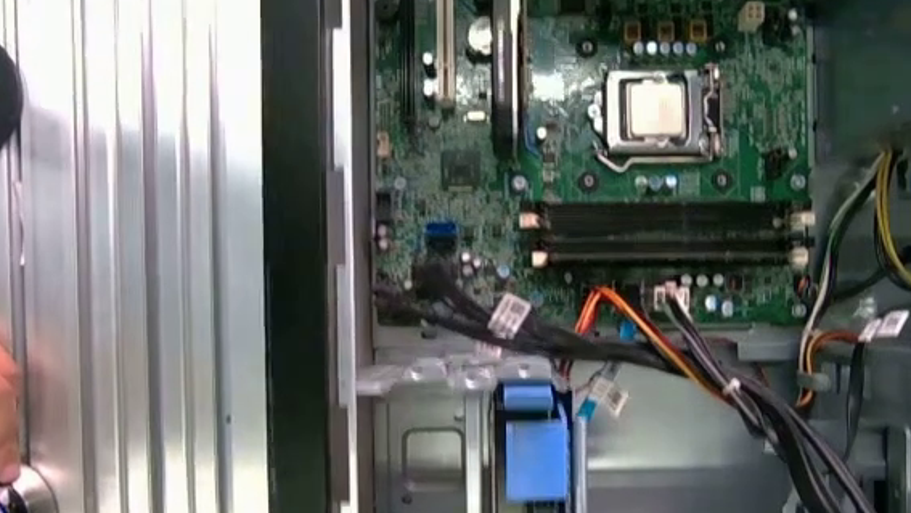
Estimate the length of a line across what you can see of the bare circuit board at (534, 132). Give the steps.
True size: about 24.3 cm
Edges: (375, 132), (808, 132)
Apparent size = 808 - 375 = 433 px
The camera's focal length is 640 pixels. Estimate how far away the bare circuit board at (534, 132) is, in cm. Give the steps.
Distance from the camera = focal length * true size / apparent size = 640 * 24.3 / 433 = 35.9 cm
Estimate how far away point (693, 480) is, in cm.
37.6
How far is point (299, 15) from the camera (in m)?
0.196
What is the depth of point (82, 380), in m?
0.374
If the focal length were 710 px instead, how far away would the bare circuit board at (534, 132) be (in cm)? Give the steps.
Distance from the camera = focal length * true size / apparent size = 710 * 24.3 / 433 = 39.8 cm
